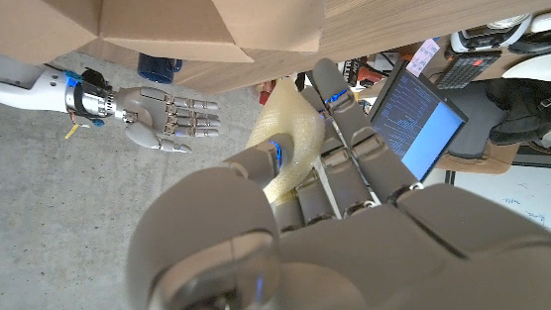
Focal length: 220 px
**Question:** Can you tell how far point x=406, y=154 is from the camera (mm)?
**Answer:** 839

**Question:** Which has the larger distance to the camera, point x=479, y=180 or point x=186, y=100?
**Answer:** point x=479, y=180

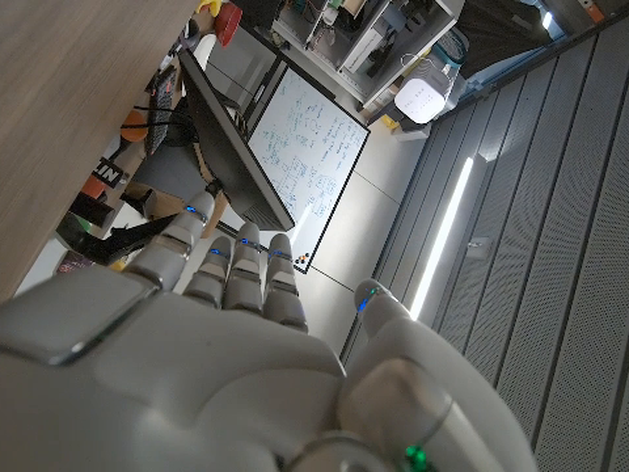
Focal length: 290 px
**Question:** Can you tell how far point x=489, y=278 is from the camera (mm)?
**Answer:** 1659

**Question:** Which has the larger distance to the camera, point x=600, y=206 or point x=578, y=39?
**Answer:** point x=578, y=39

